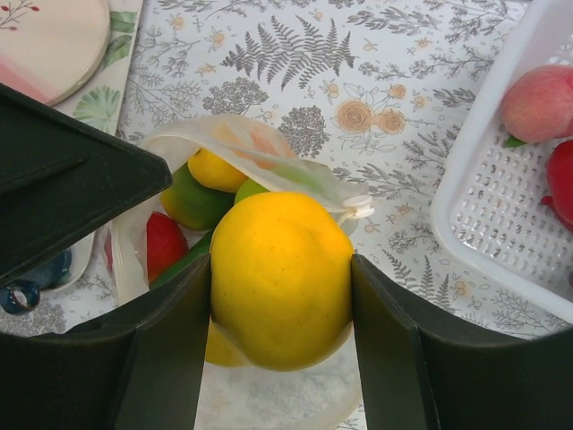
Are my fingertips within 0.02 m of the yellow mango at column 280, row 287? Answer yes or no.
No.
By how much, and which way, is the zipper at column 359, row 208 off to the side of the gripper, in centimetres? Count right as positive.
3.8
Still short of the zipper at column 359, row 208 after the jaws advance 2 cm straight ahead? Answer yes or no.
Yes.
